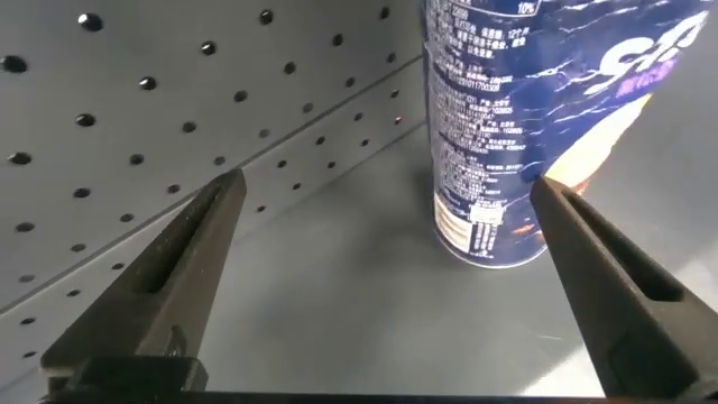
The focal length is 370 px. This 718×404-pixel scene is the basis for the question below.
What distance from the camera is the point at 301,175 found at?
0.692 feet

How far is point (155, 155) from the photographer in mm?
152

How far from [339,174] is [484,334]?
122 millimetres

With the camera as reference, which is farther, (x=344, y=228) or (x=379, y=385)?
(x=344, y=228)

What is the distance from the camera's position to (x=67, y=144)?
0.423 feet

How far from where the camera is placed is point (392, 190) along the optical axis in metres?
0.222

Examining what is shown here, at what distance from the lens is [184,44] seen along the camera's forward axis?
0.414 feet

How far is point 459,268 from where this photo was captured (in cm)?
19.5

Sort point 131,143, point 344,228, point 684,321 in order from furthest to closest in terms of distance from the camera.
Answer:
point 344,228
point 131,143
point 684,321

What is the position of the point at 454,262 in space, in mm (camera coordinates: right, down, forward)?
(52, 30, 196)

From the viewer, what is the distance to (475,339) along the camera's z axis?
178 mm

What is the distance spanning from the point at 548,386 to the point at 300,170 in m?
0.162

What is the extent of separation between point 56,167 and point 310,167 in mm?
114

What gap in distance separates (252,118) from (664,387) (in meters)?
0.161

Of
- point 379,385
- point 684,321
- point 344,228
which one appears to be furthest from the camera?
point 344,228

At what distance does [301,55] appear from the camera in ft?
0.507

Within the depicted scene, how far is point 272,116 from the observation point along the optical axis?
17.0cm

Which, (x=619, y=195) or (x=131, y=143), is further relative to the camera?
(x=619, y=195)

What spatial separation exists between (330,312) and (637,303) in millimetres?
143

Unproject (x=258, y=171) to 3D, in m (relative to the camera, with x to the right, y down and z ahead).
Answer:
(-0.052, -0.018, 0.190)

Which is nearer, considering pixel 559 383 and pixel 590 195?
pixel 559 383

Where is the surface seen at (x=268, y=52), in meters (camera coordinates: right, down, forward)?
(-0.036, -0.062, 0.146)

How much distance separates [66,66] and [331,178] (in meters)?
0.141
